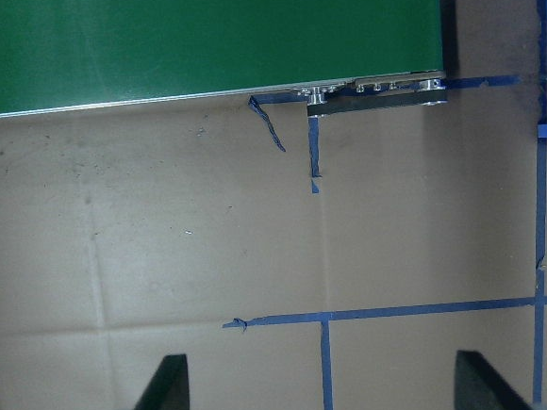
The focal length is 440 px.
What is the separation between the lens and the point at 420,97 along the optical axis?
378 mm

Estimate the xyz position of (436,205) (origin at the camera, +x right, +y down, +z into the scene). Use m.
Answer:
(0.173, 0.001, 0.463)

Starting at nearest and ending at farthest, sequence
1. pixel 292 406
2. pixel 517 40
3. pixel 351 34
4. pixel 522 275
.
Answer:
pixel 351 34
pixel 517 40
pixel 522 275
pixel 292 406

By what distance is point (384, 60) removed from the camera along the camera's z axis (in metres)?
0.373

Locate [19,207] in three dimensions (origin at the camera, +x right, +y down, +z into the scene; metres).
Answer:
(-0.272, 0.003, 0.476)

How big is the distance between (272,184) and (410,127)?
0.156 meters

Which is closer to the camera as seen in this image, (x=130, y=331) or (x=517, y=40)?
(x=517, y=40)

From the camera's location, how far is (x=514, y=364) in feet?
1.597

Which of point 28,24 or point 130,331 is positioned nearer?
point 28,24

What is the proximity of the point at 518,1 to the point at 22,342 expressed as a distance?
0.642 metres

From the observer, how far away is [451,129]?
45.1 centimetres

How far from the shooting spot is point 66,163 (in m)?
0.468

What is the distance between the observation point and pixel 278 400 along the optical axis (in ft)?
1.645

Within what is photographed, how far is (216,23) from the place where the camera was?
1.232 feet

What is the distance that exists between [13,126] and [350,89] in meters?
0.348

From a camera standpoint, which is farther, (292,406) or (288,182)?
(292,406)

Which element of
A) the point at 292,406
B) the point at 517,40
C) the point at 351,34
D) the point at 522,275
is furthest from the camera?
the point at 292,406

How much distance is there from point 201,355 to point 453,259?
298 millimetres

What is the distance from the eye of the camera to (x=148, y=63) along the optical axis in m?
0.381

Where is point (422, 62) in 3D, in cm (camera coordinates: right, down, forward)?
(12.7, -12.2, 37.2)

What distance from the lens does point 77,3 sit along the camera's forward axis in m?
0.378

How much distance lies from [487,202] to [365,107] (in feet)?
0.590

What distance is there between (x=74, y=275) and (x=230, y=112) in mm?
247
